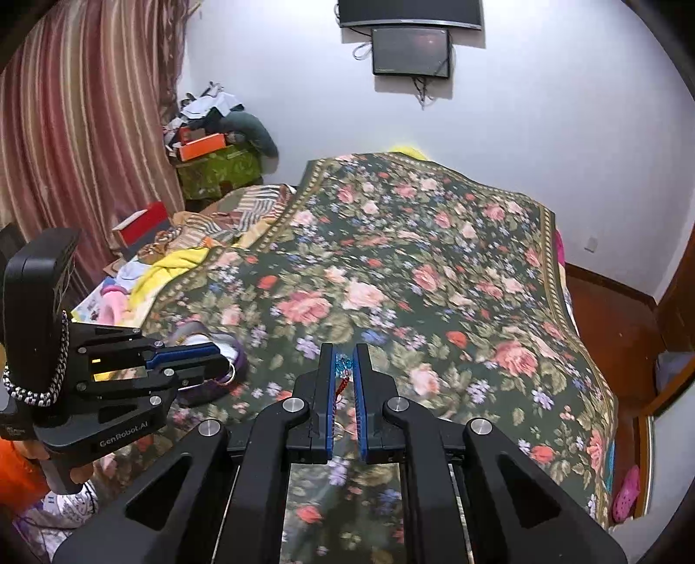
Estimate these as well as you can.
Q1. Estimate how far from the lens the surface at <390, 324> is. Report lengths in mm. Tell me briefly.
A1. Close to 304 mm.

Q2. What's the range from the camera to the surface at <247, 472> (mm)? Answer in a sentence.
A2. I'd estimate 51 mm.

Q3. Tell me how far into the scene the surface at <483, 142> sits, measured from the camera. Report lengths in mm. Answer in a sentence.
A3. I'd estimate 1109 mm.

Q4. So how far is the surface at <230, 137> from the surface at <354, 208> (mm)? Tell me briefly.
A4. About 1226 mm, straight-line.

